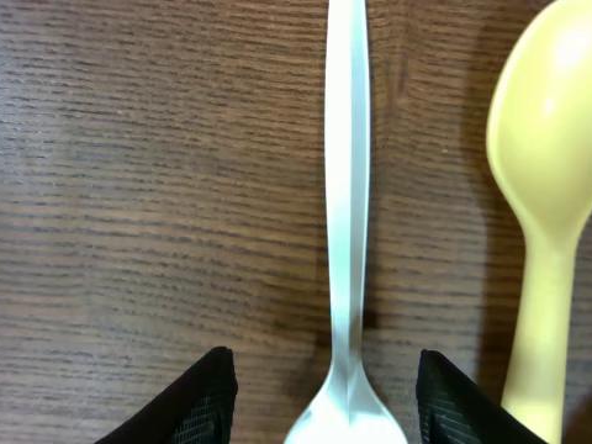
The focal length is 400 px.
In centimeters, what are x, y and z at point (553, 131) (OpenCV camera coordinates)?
(6.0, -2.1, 8.8)

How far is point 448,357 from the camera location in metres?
0.111

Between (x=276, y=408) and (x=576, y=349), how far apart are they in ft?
0.290

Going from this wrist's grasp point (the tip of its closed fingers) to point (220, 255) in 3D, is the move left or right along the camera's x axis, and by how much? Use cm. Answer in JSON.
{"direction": "left", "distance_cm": 2.7}

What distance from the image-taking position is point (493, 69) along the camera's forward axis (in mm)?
100

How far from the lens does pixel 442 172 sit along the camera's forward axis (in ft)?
0.342

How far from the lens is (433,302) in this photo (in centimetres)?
10.9

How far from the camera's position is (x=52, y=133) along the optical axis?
0.107m

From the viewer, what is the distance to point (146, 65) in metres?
0.104

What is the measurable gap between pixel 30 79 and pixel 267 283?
0.260 feet

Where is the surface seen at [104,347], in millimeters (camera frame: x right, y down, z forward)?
(-53, 35, 114)

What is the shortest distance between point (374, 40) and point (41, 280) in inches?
4.28

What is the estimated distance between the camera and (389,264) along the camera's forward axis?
108mm

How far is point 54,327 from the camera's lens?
114mm

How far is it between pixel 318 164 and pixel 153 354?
70 millimetres

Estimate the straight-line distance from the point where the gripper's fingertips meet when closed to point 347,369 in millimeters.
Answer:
14

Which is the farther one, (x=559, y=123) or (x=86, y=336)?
(x=86, y=336)

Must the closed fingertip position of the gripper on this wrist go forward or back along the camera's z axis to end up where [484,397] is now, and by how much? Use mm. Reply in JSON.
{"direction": "back", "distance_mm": 28}

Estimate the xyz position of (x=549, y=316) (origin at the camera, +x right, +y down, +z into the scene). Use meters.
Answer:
(0.064, 0.024, 0.096)

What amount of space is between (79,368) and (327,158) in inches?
3.54

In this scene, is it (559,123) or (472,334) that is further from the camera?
(472,334)

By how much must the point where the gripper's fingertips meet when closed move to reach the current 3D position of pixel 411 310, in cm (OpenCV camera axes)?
(2.5, -1.0, 1.5)

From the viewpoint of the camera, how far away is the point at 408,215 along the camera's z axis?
0.106m

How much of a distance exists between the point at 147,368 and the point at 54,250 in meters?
0.040
